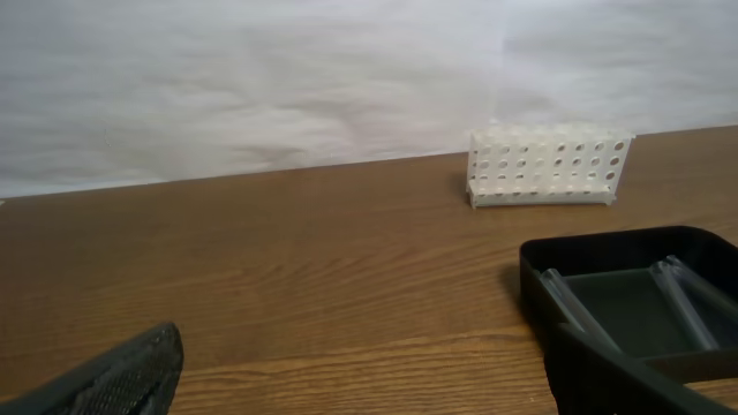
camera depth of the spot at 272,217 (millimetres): 502
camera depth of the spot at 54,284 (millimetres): 406
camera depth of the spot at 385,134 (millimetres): 625
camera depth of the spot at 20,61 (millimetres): 517
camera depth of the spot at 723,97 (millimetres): 650
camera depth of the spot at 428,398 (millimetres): 265
